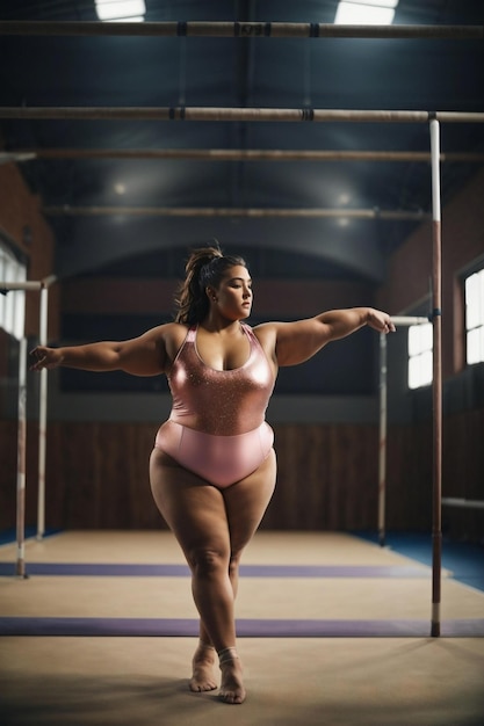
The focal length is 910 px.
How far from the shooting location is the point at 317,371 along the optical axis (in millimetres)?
13562

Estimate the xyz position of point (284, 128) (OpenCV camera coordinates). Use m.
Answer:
(0.52, -2.87, 11.13)

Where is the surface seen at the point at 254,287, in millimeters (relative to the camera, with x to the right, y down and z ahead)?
(191, -1136, 13641)

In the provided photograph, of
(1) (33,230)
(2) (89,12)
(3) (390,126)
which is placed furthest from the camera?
(1) (33,230)

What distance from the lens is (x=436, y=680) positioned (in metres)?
2.98

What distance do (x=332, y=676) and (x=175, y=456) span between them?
0.91 meters

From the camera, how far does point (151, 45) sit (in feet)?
29.7

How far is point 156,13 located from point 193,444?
699 centimetres

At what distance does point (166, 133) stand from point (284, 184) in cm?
236

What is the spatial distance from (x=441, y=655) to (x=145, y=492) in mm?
9805

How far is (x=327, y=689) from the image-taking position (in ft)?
9.25

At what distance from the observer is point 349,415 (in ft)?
44.1

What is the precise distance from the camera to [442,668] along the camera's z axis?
3.15m

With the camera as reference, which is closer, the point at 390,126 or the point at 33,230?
the point at 390,126

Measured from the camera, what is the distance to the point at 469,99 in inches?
350

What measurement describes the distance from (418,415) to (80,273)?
211 inches

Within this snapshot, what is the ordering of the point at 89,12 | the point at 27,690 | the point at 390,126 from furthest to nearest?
the point at 390,126 → the point at 89,12 → the point at 27,690

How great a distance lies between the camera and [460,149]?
32.7 feet

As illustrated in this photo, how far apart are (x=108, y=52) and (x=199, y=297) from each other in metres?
6.59

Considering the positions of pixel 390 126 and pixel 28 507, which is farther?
pixel 28 507

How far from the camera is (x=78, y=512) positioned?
13000 mm

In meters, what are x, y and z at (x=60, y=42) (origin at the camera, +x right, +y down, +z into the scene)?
(-1.71, -3.03, 8.61)

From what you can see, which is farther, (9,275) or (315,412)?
(315,412)
